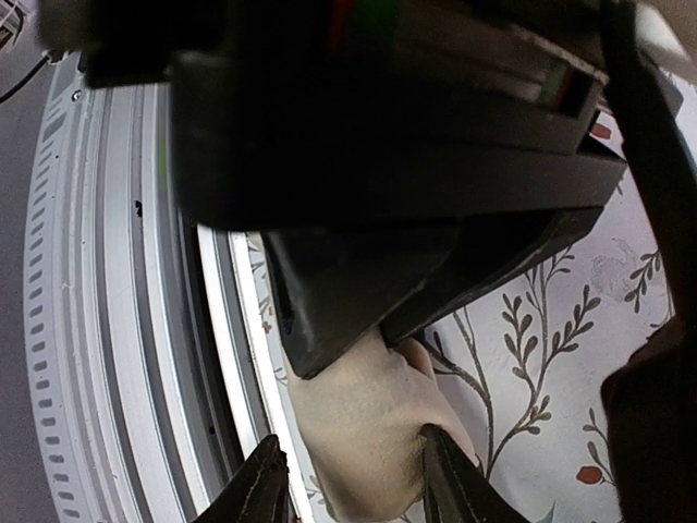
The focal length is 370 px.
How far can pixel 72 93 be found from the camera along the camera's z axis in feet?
0.68

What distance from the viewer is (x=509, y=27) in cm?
2.8

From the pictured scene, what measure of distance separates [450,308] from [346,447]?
0.04 meters

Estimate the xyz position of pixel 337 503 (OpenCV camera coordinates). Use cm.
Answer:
(-0.4, 6.7, 8.7)

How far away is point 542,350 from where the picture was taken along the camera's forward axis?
112 mm

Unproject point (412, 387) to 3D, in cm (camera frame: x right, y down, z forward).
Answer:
(1.6, 3.3, 9.1)

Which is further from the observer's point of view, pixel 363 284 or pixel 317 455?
pixel 317 455

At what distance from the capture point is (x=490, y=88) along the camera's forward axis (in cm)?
3.1

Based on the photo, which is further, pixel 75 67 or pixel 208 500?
pixel 75 67

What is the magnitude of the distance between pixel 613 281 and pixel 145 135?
0.753ft

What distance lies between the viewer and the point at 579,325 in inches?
4.34

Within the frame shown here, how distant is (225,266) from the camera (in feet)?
0.55

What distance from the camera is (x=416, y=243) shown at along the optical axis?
0.04 meters

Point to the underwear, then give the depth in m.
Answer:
(371, 435), 0.084 m

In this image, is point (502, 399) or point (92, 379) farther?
point (92, 379)

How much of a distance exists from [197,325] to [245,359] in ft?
0.10

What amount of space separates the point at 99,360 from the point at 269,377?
88 millimetres

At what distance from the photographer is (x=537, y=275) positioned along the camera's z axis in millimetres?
117
